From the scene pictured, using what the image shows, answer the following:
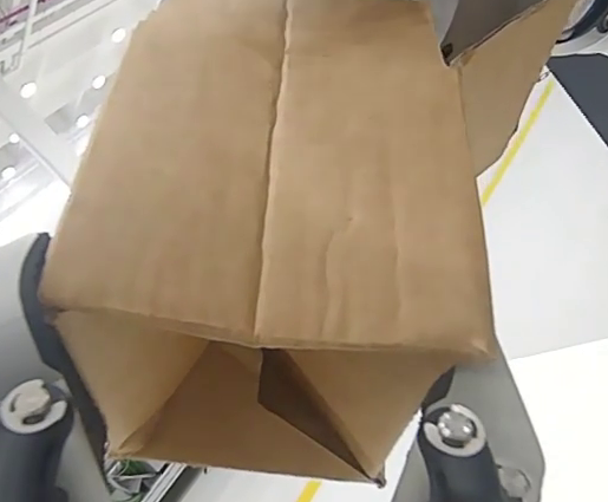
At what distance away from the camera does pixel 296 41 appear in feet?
0.50

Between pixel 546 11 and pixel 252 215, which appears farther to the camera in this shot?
pixel 546 11

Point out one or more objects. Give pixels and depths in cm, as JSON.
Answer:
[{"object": "brown corrugated cardboard carton", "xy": [275, 177], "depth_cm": 12.2}]

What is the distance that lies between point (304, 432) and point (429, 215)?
9.0cm

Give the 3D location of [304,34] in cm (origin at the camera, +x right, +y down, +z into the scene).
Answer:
(0.0, -5.7, 15.4)

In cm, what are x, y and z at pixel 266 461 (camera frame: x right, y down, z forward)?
(-1.2, 6.5, 17.2)

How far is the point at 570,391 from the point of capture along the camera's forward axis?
1.794ft

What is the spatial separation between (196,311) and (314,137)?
52 millimetres

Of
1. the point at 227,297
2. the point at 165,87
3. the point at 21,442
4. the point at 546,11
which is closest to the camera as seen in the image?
the point at 21,442

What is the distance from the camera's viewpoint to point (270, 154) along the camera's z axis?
126 mm

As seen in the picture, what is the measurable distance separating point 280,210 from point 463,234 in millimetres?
37

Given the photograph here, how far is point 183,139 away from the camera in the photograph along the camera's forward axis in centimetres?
12.3

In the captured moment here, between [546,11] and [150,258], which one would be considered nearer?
[150,258]

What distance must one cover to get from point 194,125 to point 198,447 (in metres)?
0.10

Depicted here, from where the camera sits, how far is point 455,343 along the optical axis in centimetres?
10.5

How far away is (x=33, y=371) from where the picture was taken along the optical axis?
0.290 feet

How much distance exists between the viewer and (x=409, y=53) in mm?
153

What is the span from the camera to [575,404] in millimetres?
527
